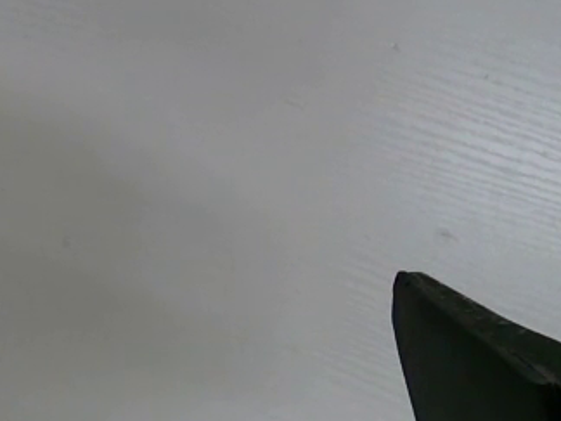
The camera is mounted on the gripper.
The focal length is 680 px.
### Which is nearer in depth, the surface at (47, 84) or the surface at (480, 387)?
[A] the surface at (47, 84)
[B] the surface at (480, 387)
B

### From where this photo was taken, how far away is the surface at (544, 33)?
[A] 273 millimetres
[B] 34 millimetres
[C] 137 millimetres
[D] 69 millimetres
A

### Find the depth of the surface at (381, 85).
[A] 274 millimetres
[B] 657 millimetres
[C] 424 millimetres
A

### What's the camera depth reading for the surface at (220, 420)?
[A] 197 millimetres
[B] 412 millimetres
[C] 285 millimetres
C

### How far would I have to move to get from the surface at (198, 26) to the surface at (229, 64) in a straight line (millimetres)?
20 millimetres

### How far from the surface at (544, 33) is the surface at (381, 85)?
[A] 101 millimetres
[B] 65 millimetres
B

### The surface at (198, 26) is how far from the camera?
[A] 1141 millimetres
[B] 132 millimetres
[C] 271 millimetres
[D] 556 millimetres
C

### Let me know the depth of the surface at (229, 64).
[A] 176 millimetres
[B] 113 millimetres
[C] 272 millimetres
C

